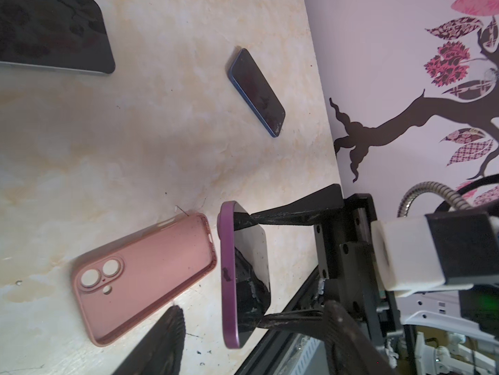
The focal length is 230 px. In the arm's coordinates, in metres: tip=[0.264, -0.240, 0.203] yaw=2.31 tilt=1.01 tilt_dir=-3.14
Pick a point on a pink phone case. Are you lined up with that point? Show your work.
Pink phone case: at (164, 262)
Where the gripper would land if it went straight down: (101, 276)
Offset right in the picture ≈ 0.060 m
Offset up in the picture ≈ 0.008 m
Picture right, in the arm's axes = (cos(yaw), sin(yaw)) = (cos(2.31), sin(2.31)) = (-0.674, 0.739)
Picture up, in the arm's axes = (-sin(yaw), cos(yaw)) = (-0.739, -0.674)
Move = offset right * picture right + offset up * picture up = 0.060 * (-0.674, 0.739) + 0.008 * (-0.739, -0.674) = (-0.046, 0.039) m
Target = tip + move = (0.264, -0.240) + (-0.046, 0.039) = (0.218, -0.201) m
Length of the move = sqrt((-0.046)^2 + 0.039^2) = 0.060 m
Lined up (within 0.02 m)? 0.060 >= 0.02, so no
